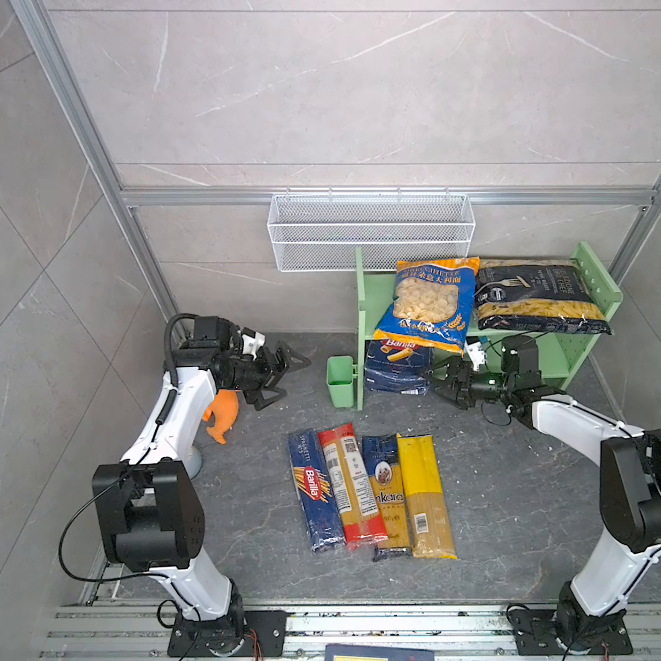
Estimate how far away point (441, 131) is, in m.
0.84
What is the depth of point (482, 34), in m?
0.72
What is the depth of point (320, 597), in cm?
79.6
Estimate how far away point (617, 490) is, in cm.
50.7
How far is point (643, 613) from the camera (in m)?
0.79
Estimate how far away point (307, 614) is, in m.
0.79
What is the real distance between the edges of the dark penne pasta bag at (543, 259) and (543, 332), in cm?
18.3
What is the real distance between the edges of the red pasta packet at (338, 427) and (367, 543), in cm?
26.4
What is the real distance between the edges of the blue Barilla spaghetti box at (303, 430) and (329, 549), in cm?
26.9
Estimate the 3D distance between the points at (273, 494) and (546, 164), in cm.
92.2
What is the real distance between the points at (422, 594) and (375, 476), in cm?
24.3
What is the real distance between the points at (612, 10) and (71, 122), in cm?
98.7
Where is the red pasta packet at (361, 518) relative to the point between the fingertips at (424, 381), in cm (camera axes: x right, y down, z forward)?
-13.3, 27.8, -2.8
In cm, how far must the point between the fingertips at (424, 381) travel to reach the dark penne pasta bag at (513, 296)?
24.5
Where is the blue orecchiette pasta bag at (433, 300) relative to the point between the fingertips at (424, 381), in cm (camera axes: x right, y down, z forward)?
0.7, -15.9, -5.9
